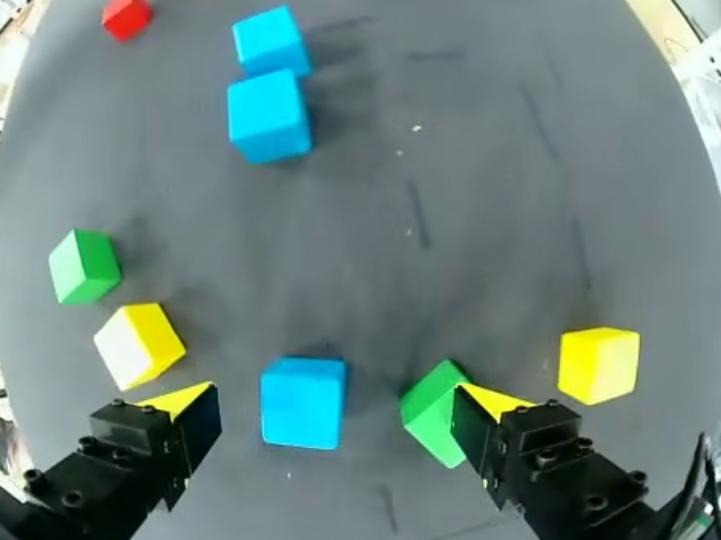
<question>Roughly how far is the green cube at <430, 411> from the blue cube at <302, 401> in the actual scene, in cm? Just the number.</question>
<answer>4.8</answer>
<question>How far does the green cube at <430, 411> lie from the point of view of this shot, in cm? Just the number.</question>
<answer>11.1</answer>
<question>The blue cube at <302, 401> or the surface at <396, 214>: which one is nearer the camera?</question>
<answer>blue cube at <302, 401></answer>
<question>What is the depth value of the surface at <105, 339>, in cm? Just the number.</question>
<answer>11.4</answer>
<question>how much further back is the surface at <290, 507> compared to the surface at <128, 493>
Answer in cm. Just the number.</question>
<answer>9.8</answer>
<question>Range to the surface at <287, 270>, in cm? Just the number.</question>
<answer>14.4</answer>
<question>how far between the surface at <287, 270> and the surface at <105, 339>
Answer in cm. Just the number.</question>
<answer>9.6</answer>
